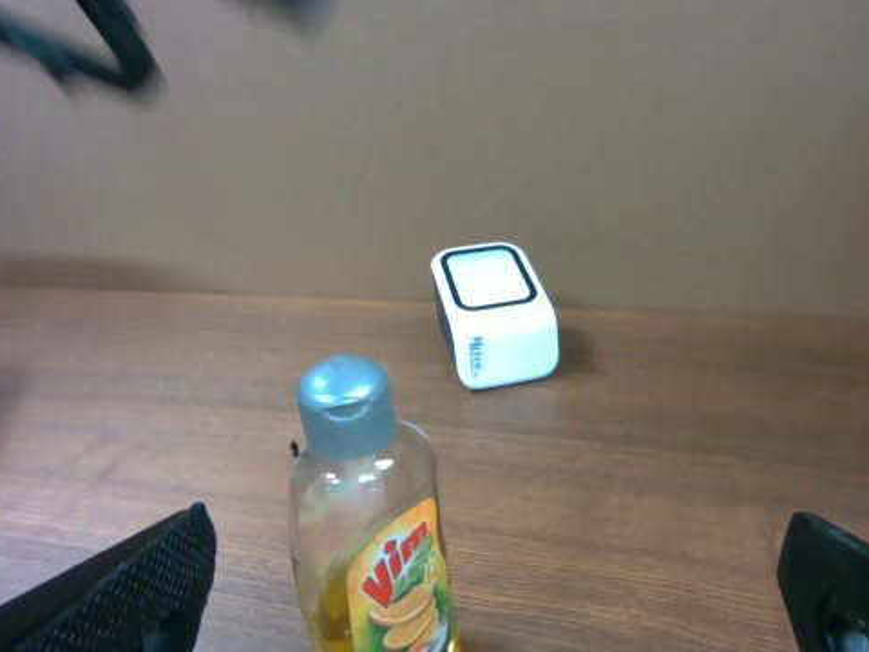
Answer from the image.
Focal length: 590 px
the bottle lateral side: Left
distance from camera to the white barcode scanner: 483mm
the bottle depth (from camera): 201mm
